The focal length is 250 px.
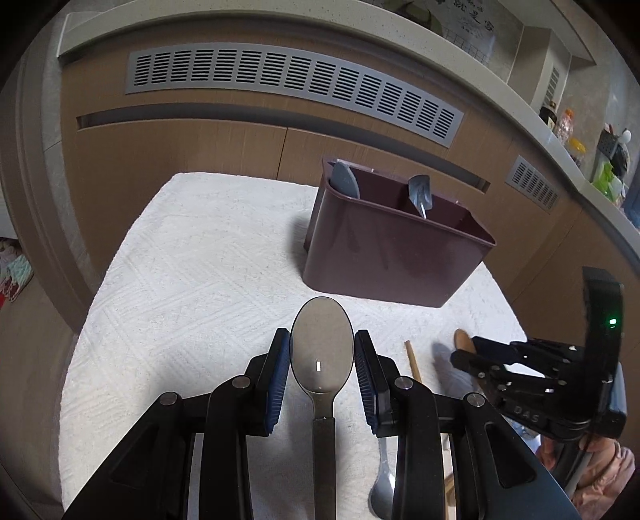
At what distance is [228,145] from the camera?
349mm

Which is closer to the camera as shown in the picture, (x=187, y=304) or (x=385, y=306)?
(x=187, y=304)

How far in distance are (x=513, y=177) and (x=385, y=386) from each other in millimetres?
608

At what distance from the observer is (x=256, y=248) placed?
263 millimetres

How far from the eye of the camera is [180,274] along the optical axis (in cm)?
20.8

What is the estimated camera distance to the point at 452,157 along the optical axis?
39.2cm

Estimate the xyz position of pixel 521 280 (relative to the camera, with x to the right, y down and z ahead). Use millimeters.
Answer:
(732, 37, 680)

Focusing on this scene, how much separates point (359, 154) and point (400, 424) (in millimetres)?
408

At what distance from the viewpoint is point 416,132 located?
358mm

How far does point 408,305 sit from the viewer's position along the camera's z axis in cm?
26.3

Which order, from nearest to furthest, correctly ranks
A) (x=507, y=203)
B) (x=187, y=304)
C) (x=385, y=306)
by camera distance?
(x=187, y=304) < (x=385, y=306) < (x=507, y=203)

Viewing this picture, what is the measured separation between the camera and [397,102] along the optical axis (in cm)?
31.9

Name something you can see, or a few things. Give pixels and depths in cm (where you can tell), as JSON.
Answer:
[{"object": "pink sleeve", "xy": [612, 478]}, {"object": "blue-grey spoon", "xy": [344, 182], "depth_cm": 17.0}, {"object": "small metal scoop", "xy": [420, 192], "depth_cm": 24.0}, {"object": "maroon holder", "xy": [384, 260], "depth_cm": 21.5}, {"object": "metal spoon", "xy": [320, 360], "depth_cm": 11.3}]

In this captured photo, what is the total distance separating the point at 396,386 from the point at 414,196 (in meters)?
0.215

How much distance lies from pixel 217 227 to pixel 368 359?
24.2 cm

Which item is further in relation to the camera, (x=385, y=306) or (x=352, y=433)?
(x=385, y=306)

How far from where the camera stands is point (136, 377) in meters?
0.131

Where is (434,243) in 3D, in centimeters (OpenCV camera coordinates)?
(10.0, -2.4, 20.1)
